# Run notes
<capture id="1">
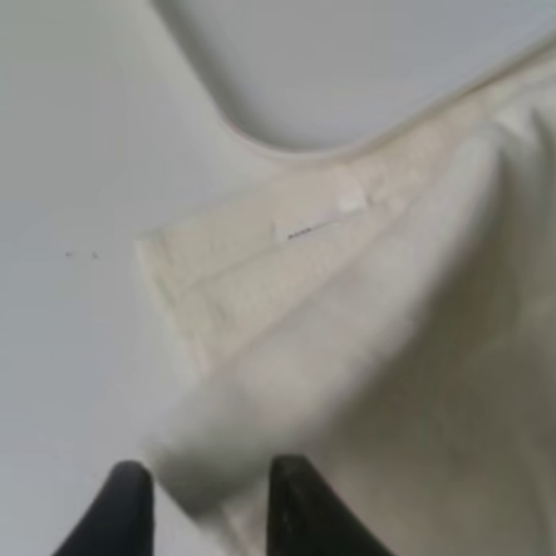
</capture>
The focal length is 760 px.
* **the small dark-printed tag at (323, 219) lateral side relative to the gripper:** Right
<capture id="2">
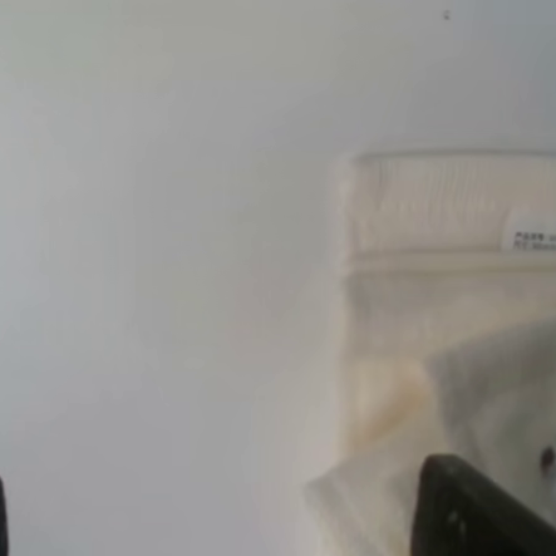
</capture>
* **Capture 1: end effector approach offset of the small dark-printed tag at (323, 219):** 0.111 meters
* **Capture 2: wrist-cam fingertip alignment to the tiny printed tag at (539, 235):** Right: 0.085 meters and up: 0.018 meters
